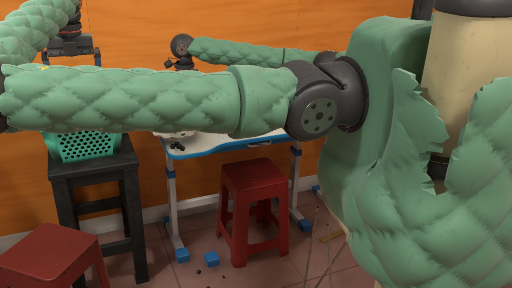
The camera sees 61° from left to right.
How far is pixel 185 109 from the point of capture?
71.1 cm

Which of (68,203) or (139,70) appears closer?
(139,70)

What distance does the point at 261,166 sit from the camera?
1888 mm

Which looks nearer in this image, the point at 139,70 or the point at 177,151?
the point at 139,70

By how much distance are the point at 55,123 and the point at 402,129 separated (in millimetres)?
550

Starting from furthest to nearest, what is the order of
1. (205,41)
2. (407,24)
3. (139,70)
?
(205,41) > (407,24) > (139,70)

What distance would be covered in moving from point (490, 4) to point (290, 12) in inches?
55.51

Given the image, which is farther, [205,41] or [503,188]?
[205,41]

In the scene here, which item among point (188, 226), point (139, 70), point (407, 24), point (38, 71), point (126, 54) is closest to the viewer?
point (38, 71)

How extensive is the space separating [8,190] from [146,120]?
54.98 inches

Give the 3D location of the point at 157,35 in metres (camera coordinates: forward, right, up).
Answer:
(1.761, -0.401, 0.442)

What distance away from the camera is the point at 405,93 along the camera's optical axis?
0.693 meters

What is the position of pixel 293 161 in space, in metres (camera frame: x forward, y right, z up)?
(2.094, 0.182, -0.085)

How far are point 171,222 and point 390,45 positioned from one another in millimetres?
1448

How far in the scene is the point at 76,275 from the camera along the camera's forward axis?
48.75 inches

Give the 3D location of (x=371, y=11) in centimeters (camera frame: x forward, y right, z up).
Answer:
(211.7, 56.5, 64.9)

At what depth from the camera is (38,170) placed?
70.85 inches

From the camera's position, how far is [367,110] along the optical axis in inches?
32.52

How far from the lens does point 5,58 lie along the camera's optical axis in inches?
27.17

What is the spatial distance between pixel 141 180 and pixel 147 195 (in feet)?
0.294

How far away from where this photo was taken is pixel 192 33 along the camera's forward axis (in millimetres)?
1814

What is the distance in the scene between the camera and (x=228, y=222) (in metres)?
2.147

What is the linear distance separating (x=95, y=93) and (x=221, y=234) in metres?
1.492
